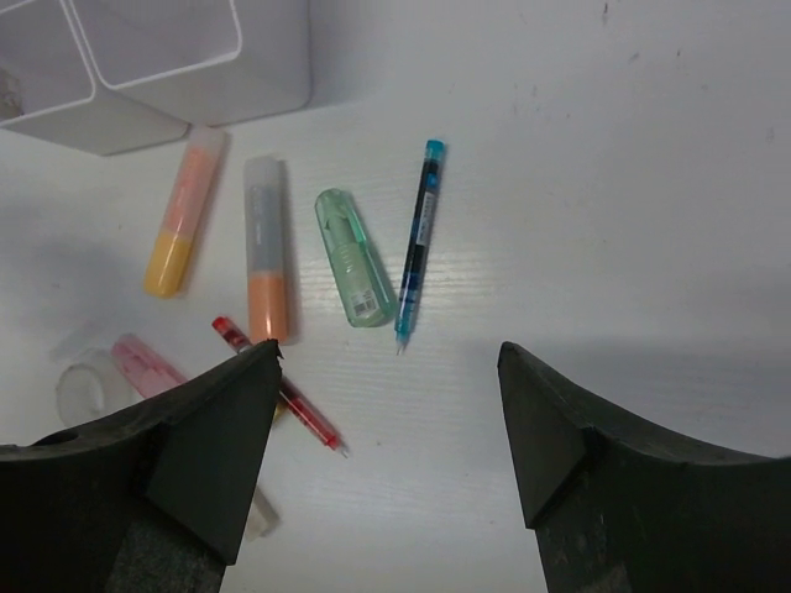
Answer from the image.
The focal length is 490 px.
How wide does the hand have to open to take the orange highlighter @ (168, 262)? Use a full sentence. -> The true width of the orange highlighter @ (168, 262) is 2.1 cm.
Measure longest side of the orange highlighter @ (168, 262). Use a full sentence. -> Measured along its longest side, the orange highlighter @ (168, 262) is about 11.5 cm.
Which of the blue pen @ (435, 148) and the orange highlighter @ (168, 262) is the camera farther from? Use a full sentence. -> Between the blue pen @ (435, 148) and the orange highlighter @ (168, 262), the object deeper in the scene is the orange highlighter.
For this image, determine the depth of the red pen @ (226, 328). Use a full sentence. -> In camera coordinates, the red pen @ (226, 328) has a depth of 31.3 cm.
